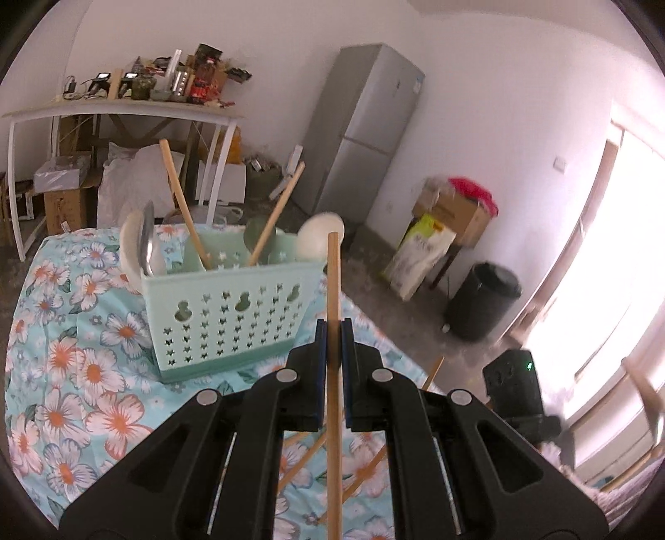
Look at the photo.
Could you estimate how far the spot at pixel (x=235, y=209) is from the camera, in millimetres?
About 1427 millimetres.
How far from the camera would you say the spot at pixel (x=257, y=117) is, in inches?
About 75.4 inches.
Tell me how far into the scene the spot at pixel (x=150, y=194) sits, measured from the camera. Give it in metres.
About 1.168 metres.
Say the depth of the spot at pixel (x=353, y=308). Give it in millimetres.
About 461 millimetres.
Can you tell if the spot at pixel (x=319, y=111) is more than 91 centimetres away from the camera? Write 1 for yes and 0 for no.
1
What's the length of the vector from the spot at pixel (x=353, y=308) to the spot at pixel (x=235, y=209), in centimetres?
About 122.4 centimetres.
